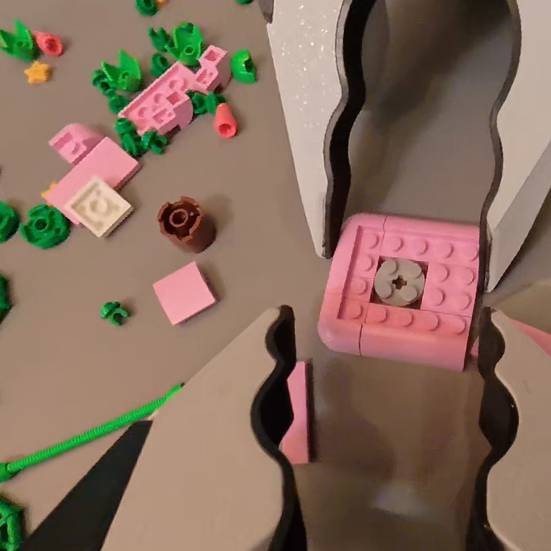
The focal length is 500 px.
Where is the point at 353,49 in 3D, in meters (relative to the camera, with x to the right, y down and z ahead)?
(0.024, -0.059, 0.146)

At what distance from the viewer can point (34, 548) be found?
0.074 metres

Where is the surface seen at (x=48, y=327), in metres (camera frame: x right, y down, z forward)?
(-0.076, 0.022, 0.198)

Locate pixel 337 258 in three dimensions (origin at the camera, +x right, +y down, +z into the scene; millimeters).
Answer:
(22, -4, 165)

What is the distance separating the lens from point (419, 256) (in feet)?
0.510

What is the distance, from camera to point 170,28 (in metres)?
0.242

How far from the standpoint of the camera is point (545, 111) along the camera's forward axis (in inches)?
4.71

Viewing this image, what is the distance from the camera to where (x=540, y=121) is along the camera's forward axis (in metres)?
0.121

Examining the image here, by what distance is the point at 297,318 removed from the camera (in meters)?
0.168

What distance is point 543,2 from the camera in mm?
115

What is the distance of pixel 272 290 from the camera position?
0.176 m

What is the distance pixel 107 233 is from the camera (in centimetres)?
20.3
